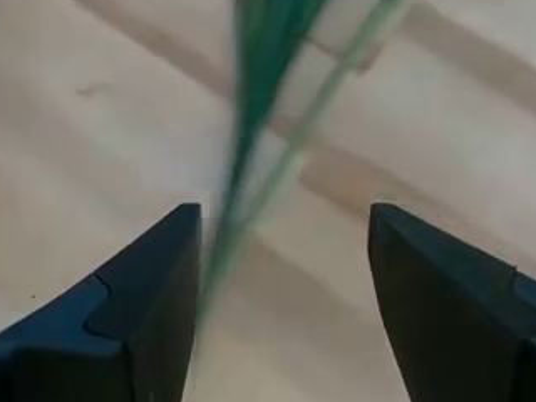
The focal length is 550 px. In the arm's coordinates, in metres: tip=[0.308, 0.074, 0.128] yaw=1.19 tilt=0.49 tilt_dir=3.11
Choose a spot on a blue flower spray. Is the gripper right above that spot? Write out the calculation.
Blue flower spray: pixel (292, 27)
Going straight down, the gripper lands at: (326, 211)
Gap right in the picture ≈ -0.013 m
Gap up in the picture ≈ 0.082 m
Picture right, in the arm's axes = (cos(yaw), sin(yaw)) = (cos(1.19), sin(1.19)) = (0.372, 0.928)
Picture up, in the arm's axes = (-sin(yaw), cos(yaw)) = (-0.928, 0.372)
Move = gap right * picture right + gap up * picture up = -0.013 * (0.372, 0.928) + 0.082 * (-0.928, 0.372) = (-0.081, 0.018) m
Target = tip + move = (0.308, 0.074) + (-0.081, 0.018) = (0.227, 0.092) m
Length of the move = sqrt((-0.081)^2 + 0.018^2) = 0.083 m
Lined up (within 0.02 m)? 0.083 >= 0.02, so no
